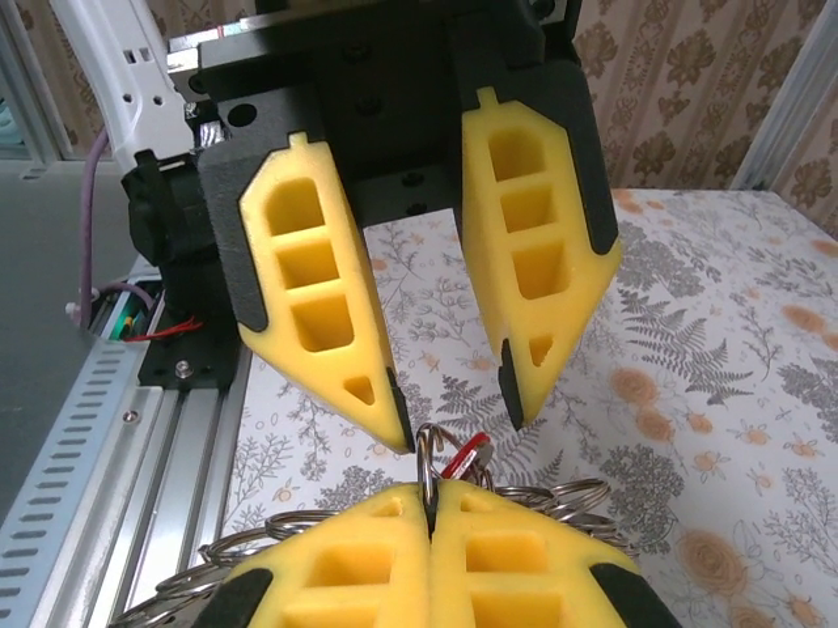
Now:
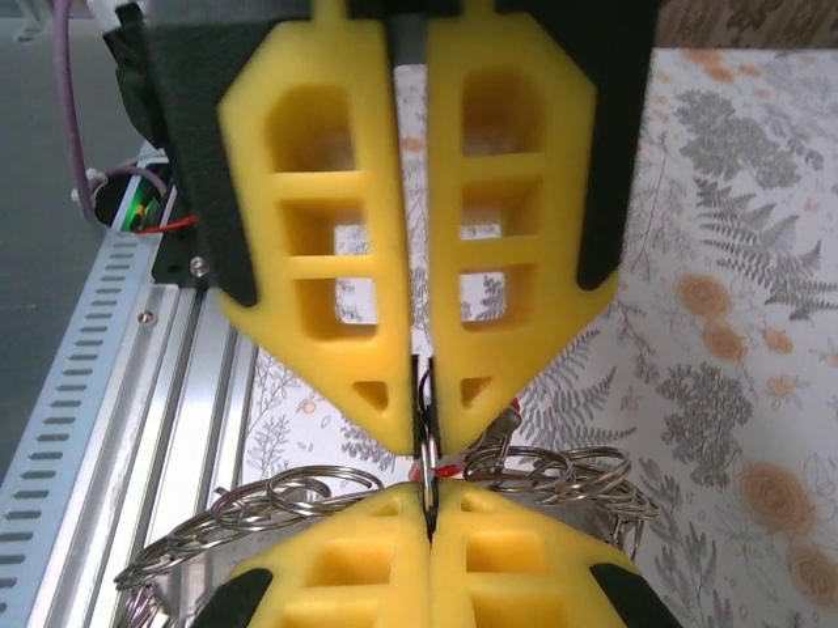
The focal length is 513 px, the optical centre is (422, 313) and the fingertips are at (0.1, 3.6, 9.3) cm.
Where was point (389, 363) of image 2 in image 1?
[370, 359]
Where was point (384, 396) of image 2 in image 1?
[369, 390]
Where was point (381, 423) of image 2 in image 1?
[371, 412]
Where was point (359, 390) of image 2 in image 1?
[348, 388]
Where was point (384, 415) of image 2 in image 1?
[372, 406]
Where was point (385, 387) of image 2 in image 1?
[369, 382]
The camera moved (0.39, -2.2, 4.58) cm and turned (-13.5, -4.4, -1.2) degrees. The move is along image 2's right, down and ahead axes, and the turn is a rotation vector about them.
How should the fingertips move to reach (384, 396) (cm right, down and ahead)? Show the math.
In image 1: (369, 390)
Lens distortion: small
Without the rotation = (369, 390) rotated by (13.5, 4.4, 1.2) degrees = (409, 268)
Disparity in y = 268 - 396 = -128 px
Pixels from centre = 268 - 313 = -45 px
Depth = (focal length * move down - pixels from centre * move ahead) / disparity = (513 * (-2.2) - (-45) * 4.58) / (-128) = (-1128.6 - (-206.1)) / (-128) = -922.5 / (-128) = 7.2 cm
Right of the camera = (x - centre x) * depth / focal length = (384 - 422) * 7.2 / 513 = -0.5 cm
Down from the camera = (y - centre y) * depth / focal length = (396 - 313) * 7.2 / 513 = 1.2 cm
From the fingertips = (right, down, depth) - fingertips = (-0.5, 1.2, 7.2) - (0.1, 3.6, 9.3) = (-0.6, -2.4, -2.1) cm
Would closing now pinch that exact spot? no
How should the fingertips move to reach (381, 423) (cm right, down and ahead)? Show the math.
In image 1: (371, 412)
Lens distortion: small
Without the rotation = (371, 412) rotated by (13.5, 4.4, 1.2) degrees = (411, 289)
Disparity in y = 289 - 423 = -134 px
Pixels from centre = 289 - 313 = -24 px
Depth = (focal length * move down - pixels from centre * move ahead) / disparity = (513 * (-2.2) - (-24) * 4.58) / (-134) = (-1128.6 - (-109.92)) / (-134) = -1018.68 / (-134) = 7.6 cm
Right of the camera = (x - centre x) * depth / focal length = (381 - 422) * 7.6 / 513 = -0.6 cm
Down from the camera = (y - centre y) * depth / focal length = (423 - 313) * 7.6 / 513 = 1.6 cm
From the fingertips = (right, down, depth) - fingertips = (-0.6, 1.6, 7.6) - (0.1, 3.6, 9.3) = (-0.7, -2.0, -1.7) cm
Would closing now pinch that exact spot? no
